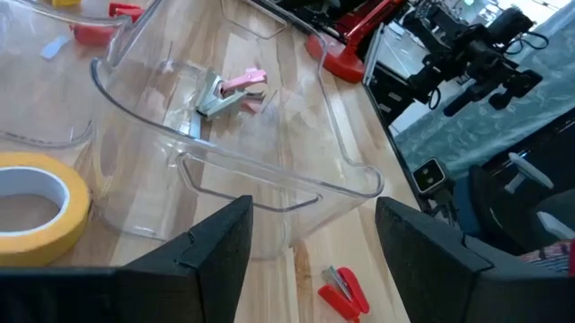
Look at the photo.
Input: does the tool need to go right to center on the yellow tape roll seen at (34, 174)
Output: No
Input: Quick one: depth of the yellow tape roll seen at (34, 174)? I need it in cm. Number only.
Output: 17.0
